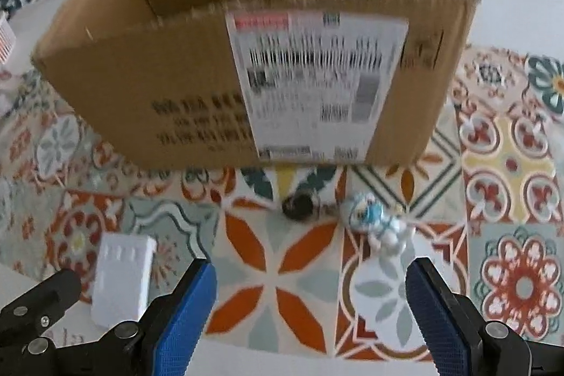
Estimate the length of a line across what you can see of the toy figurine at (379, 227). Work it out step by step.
Actual span ~ 5.1 cm
Opposite edges: (345, 199), (405, 248)
Span in pixels = sqrt((405 - 345)**2 + (248 - 199)**2) = 77 px
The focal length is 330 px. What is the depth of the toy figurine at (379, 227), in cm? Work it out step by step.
Depth = focal length * actual span / span in pixels = 330 * 5.1 / 77 = 21.9 cm
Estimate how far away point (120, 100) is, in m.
0.17
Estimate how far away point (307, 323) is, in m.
0.20
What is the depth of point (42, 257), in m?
0.24
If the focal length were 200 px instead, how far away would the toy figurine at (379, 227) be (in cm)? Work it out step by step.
Depth = focal length * actual span / span in pixels = 200 * 5.1 / 77 = 13.2 cm
